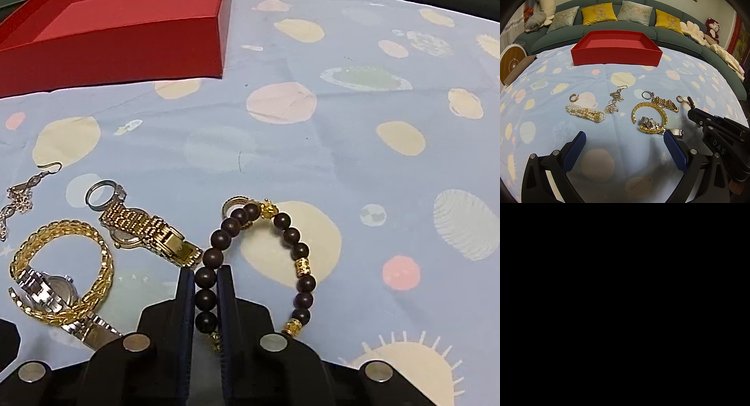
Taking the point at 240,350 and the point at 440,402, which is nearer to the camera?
the point at 240,350

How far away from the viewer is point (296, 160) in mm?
195

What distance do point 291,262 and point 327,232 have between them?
25mm

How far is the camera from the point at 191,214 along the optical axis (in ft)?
0.57

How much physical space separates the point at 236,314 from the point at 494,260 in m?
0.15

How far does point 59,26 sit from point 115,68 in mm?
194

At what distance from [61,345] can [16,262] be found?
55 millimetres

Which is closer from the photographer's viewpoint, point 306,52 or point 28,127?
point 28,127

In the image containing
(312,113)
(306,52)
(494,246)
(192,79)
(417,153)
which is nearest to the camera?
(494,246)

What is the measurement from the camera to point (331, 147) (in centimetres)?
20.1

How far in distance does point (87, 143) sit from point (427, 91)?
0.26 metres

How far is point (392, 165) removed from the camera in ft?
0.63

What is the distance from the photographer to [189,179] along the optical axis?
18.7 centimetres

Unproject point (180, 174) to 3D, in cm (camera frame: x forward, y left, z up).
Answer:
(18.9, 3.9, 1.6)

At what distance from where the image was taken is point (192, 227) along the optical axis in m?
0.17

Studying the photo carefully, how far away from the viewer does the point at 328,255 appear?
0.521ft

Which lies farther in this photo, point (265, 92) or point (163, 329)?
point (265, 92)

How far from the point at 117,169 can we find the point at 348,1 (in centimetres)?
33.2

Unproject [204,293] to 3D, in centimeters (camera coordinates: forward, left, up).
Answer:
(11.9, 1.6, -3.2)

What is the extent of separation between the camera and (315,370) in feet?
0.21

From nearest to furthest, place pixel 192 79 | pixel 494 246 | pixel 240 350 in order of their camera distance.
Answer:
pixel 240 350 < pixel 494 246 < pixel 192 79

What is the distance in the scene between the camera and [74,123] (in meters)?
0.22

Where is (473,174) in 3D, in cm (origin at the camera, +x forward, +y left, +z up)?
(18.7, -14.5, 1.6)
